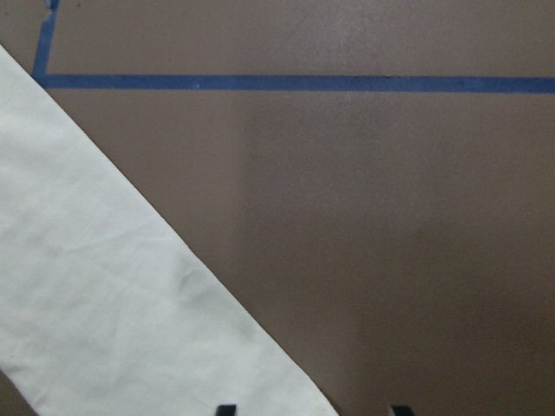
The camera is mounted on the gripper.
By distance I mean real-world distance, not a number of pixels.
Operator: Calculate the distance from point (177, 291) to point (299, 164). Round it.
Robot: 10 centimetres
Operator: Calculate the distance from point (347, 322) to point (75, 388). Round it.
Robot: 16 centimetres
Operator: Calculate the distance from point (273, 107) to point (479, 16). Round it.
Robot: 14 centimetres
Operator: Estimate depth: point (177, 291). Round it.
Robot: 23 centimetres
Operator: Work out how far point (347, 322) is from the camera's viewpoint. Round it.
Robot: 22 centimetres
